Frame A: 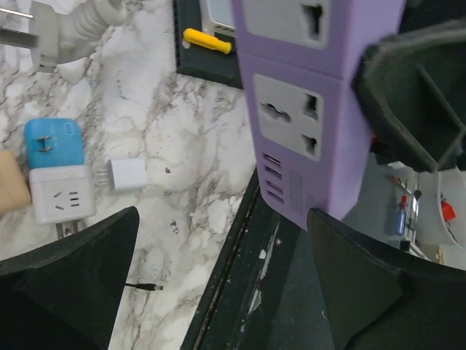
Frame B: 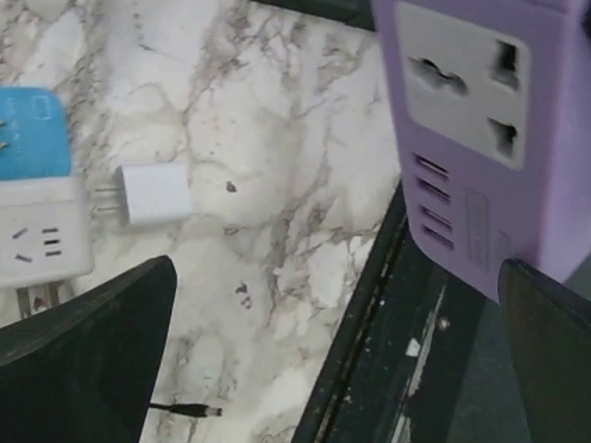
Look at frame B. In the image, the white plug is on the left.
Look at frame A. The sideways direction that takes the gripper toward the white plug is left.
